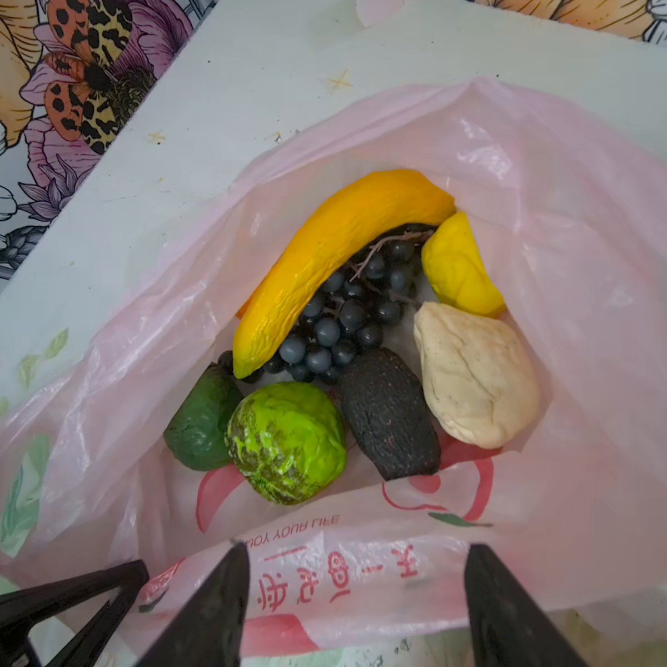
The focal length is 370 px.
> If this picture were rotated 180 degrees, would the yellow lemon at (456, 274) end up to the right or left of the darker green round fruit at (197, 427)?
left
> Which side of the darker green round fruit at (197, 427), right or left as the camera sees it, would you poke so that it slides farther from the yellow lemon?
right
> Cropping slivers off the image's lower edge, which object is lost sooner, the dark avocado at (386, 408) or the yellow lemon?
the dark avocado
